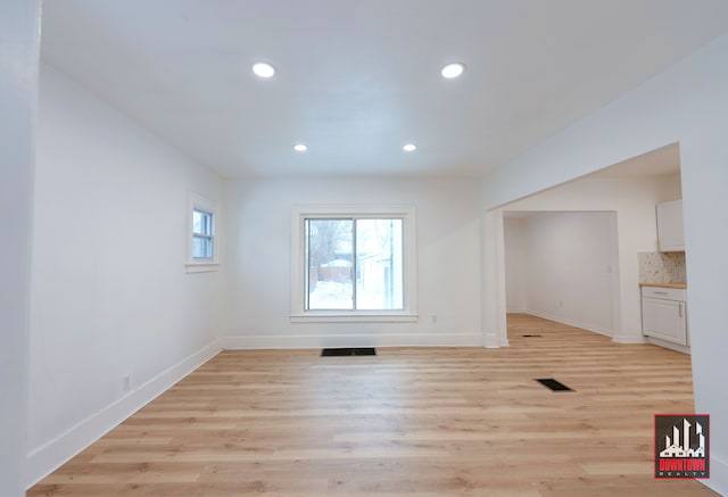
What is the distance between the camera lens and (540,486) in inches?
69.1

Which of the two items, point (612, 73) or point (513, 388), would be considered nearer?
point (612, 73)

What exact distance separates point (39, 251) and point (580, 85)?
3.62 m

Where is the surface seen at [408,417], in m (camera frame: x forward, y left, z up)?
(2.49, -0.37, -1.38)

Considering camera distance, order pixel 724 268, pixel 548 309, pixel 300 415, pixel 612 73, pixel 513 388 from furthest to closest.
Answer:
pixel 548 309, pixel 513 388, pixel 300 415, pixel 612 73, pixel 724 268

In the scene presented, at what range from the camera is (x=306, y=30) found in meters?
1.61

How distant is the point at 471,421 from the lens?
95.7 inches

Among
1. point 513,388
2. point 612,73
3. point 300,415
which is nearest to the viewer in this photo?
point 612,73

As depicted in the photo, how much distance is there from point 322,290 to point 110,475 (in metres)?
3.06

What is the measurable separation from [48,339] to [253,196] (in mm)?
2973

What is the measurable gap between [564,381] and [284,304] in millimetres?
3549

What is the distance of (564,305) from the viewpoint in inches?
249

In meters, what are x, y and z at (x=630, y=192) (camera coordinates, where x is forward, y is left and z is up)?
(4.74, -4.12, 0.86)

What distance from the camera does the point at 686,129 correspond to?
71.7 inches

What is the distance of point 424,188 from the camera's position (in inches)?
182

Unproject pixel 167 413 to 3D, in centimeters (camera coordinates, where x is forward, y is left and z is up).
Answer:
(258, 165, -139)

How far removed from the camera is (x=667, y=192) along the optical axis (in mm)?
4742

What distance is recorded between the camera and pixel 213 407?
106 inches

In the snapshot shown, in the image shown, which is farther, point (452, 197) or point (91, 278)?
point (452, 197)

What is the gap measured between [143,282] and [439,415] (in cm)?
282

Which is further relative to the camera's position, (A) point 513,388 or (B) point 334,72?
(A) point 513,388

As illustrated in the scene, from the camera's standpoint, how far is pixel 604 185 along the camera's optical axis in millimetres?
4758

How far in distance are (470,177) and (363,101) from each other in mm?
2779
